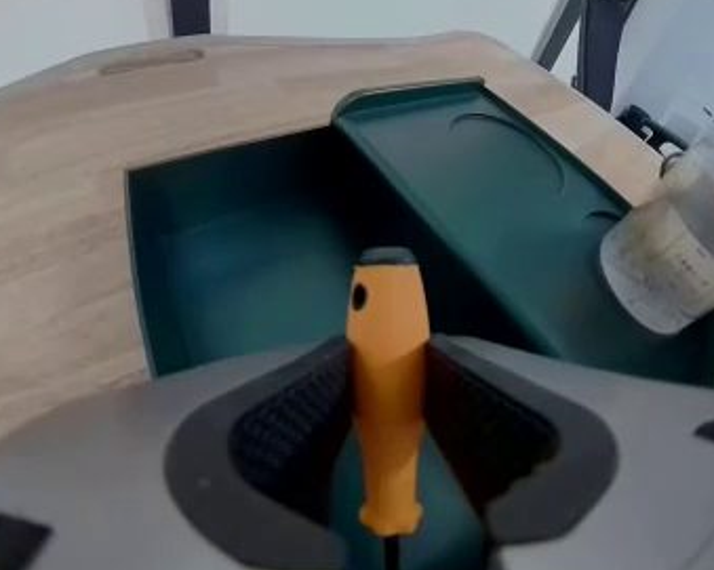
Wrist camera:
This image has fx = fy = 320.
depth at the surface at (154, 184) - 14 cm
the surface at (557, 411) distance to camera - 7 cm
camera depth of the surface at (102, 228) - 17 cm
